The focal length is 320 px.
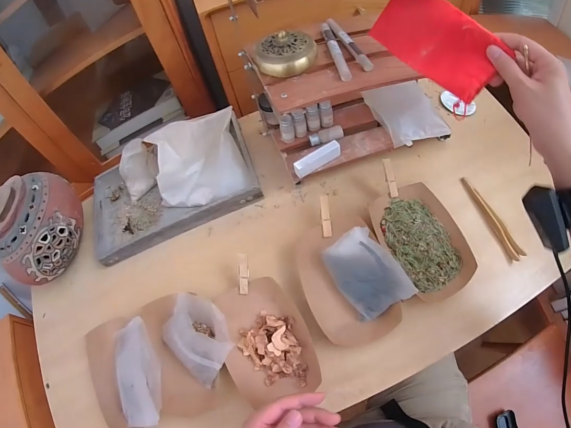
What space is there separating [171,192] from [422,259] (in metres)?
0.405

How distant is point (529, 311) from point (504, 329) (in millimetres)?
206

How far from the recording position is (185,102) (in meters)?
0.753

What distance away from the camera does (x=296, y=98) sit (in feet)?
1.172

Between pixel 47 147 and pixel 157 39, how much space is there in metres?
0.376

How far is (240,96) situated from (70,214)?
455mm

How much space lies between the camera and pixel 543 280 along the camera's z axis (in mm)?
393

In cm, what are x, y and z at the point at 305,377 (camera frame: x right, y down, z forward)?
(2.3, 21.3, 38.0)

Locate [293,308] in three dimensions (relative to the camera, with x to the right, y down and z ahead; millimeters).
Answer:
(9, 126, 416)

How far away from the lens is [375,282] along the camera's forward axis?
1.288 feet

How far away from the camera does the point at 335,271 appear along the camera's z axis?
421 millimetres

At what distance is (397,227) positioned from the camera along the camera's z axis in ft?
1.473

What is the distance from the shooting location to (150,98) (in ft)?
2.557

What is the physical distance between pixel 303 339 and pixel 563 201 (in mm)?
352

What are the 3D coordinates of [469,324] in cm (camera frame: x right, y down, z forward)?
(25.9, 15.3, 38.1)

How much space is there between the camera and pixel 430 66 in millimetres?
294

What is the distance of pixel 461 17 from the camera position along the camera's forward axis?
248 mm
